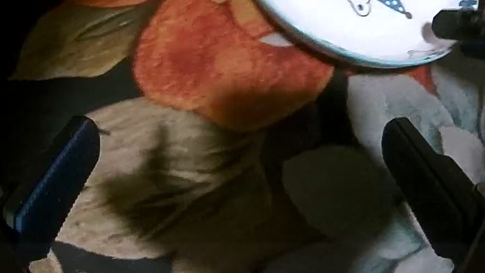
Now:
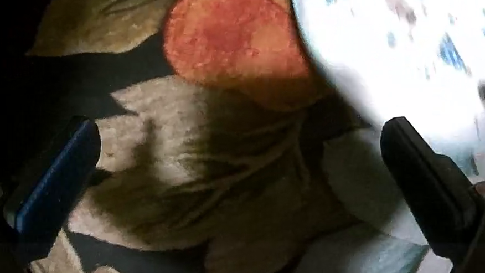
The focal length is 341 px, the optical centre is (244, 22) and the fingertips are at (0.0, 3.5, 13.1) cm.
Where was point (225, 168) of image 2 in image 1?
[188, 184]
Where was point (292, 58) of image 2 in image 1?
[254, 79]
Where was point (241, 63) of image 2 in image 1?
[204, 85]
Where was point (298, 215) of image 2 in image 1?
[260, 229]
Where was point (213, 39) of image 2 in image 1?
[179, 62]
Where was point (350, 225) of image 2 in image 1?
[313, 239]
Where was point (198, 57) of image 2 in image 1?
[164, 79]
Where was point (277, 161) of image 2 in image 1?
[238, 178]
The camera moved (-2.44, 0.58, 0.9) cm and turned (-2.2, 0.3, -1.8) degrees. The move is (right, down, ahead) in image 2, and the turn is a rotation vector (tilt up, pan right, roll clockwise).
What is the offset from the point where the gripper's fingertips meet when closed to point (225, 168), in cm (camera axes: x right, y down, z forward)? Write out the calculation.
Match in image 1: (188, 184)
Lens distortion: too large to triangulate
Depth ≈ 16.8 cm
Right of the camera ≈ -1.0 cm
Down from the camera ≈ 7.7 cm
From the fingertips = (right, down, depth) - fingertips = (-1.0, 7.7, 16.8) - (0.0, 3.5, 13.1) = (-1.0, 4.2, 3.7) cm
Between the fingers? no
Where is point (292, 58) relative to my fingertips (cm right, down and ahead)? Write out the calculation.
Match in image 1: (254, 79)
Lens distortion: small
Corrected for the turn = (254, 79) rotated by (2.2, -0.3, 1.8) degrees = (251, 66)
Disparity in x = 251 - 292 = -41 px
Pixels from centre = 251 - 244 = 7 px
Depth = (focal length * move right - pixels from centre * move ahead) / disparity = (341 * (-2.44) - 7 * 0.9) / (-41) = (-832.04 - 6.3) / (-41) = -838.34 / (-41) = 20.4 cm
Right of the camera = (x - centre x) * depth / focal length = (292 - 244) * 20.4 / 341 = 2.9 cm
Down from the camera = (y - centre y) * depth / focal length = (58 - 22) * 20.4 / 341 = 2.2 cm
From the fingertips = (right, down, depth) - fingertips = (2.9, 2.2, 20.4) - (0.0, 3.5, 13.1) = (2.9, -1.3, 7.3) cm
Between the fingers? no
